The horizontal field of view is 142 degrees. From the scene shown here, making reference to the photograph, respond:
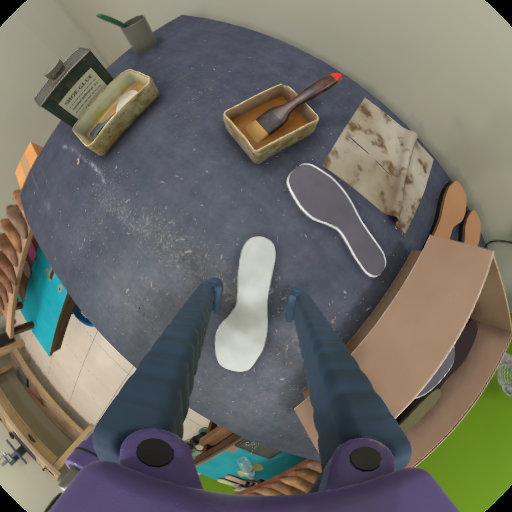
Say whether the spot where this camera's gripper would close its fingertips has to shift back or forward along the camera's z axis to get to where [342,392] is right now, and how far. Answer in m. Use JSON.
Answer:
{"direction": "back", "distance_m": 0.227}

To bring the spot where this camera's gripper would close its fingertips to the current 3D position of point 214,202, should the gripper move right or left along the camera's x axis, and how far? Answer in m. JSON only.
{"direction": "left", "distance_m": 0.067}

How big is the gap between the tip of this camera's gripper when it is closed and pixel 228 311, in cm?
7.0

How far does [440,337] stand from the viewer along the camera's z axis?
0.164 metres

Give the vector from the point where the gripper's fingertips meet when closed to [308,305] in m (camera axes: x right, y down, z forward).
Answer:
(0.062, -0.007, -0.071)

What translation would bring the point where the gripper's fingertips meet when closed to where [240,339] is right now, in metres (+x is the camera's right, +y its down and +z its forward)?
(-0.024, 0.080, 0.038)

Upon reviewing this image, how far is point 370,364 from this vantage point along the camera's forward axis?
223 mm

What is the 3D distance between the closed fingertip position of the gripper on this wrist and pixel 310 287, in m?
0.106

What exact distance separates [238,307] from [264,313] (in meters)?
0.044

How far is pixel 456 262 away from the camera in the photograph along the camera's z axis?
0.631 feet

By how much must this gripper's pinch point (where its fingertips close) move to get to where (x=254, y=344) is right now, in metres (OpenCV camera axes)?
(0.000, 0.089, 0.038)

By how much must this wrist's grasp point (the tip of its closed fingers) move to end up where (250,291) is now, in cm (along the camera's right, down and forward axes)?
(-0.6, -0.6, 3.6)

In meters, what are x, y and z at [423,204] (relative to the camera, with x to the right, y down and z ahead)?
(0.367, -0.113, 0.340)

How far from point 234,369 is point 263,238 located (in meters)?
0.240

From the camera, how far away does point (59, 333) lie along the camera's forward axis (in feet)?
2.432

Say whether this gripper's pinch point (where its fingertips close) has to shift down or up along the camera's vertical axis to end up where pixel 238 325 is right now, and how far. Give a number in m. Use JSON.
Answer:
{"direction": "down", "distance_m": 0.054}

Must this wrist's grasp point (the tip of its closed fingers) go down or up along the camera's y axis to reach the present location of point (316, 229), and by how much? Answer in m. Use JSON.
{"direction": "up", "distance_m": 0.108}

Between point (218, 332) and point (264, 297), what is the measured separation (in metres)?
0.100

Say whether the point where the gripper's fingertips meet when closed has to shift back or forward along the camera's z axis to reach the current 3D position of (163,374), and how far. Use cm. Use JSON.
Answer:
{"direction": "back", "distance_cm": 22.7}

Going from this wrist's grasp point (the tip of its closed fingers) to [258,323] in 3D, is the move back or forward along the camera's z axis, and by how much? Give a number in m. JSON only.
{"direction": "forward", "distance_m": 0.037}
